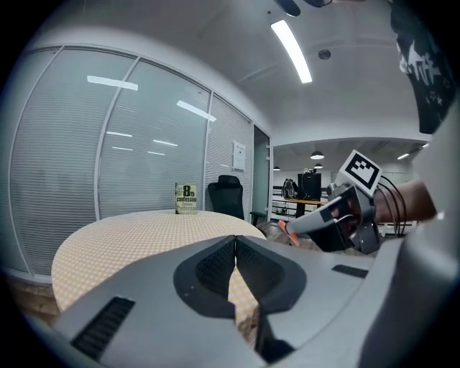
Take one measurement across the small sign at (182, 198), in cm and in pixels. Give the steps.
True size ≈ 16.7 cm
Endpoints: (175, 198), (196, 198)
Size in pixels = 196 - 175 = 21 px
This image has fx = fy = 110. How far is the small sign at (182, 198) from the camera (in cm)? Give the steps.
Depth = focal length * true size / size in pixels = 110 * 16.7 / 21 = 87.5 cm
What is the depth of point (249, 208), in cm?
209.4
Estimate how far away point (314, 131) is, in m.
2.238
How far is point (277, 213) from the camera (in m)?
2.867
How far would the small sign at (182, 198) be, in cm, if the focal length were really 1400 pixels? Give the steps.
Depth = focal length * true size / size in pixels = 1400 * 16.7 / 21 = 1113.3 cm
